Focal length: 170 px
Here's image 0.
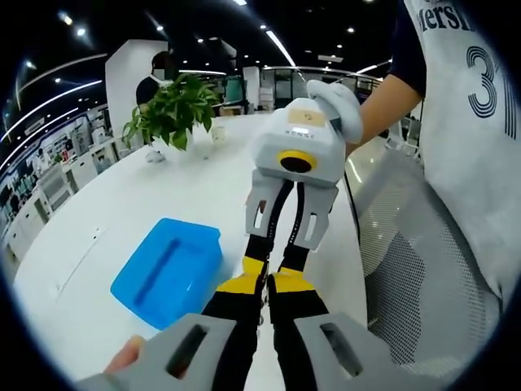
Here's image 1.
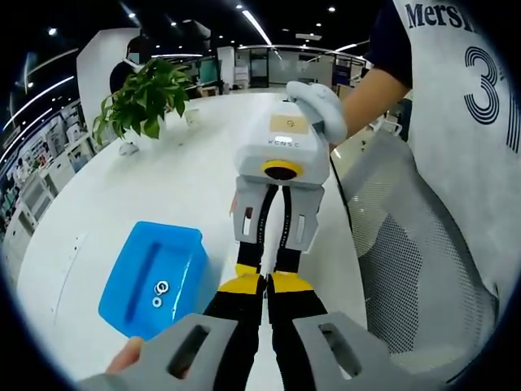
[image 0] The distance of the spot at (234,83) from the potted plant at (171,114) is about 1.42 m.
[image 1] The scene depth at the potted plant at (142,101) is 0.34 m.
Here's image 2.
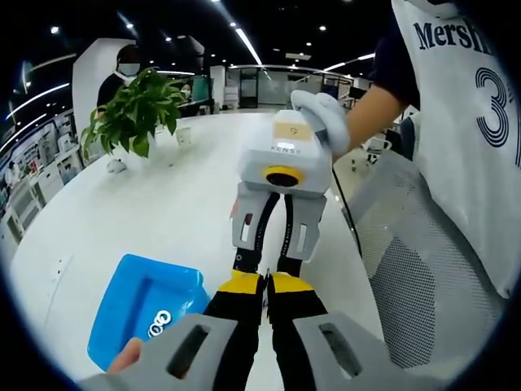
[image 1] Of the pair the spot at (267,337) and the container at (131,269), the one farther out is the container at (131,269).
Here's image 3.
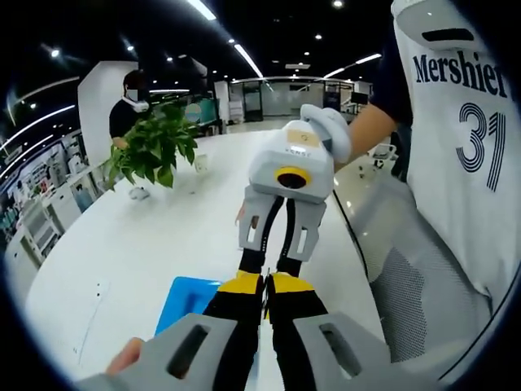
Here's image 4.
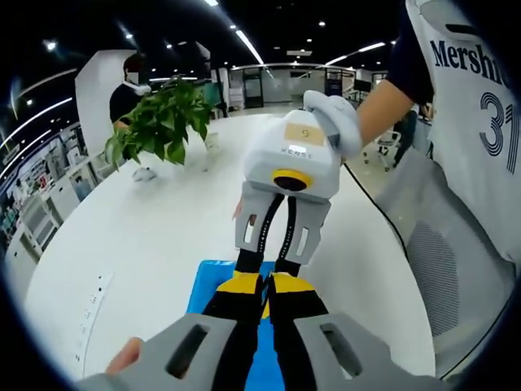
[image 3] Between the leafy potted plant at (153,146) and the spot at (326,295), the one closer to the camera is the spot at (326,295).
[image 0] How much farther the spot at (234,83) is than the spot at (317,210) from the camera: 1.36 m.
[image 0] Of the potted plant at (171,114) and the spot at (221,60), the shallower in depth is the potted plant at (171,114).
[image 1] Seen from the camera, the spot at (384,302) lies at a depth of 0.18 m.
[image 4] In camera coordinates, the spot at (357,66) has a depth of 4.17 m.
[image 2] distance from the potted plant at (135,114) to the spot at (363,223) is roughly 0.59 m
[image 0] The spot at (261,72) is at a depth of 5.34 m.
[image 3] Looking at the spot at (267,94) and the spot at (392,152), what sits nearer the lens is the spot at (392,152).
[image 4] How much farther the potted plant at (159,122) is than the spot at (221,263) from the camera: 0.15 m.
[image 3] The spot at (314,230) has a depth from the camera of 0.16 m.
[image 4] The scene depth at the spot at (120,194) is 0.49 m.
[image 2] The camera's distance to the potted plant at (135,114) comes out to 0.31 m.
